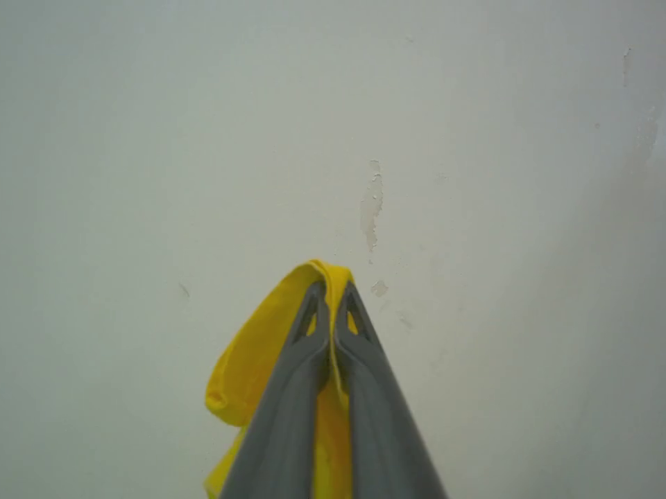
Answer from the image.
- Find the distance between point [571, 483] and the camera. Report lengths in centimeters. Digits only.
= 37.8
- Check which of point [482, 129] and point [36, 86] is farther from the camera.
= point [482, 129]
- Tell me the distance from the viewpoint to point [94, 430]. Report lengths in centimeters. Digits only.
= 28.8
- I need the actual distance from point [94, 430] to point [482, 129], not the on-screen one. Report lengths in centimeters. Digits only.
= 48.8
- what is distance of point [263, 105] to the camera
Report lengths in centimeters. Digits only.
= 34.6
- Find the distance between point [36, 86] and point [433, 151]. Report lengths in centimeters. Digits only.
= 39.7
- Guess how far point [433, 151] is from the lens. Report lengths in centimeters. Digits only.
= 38.0
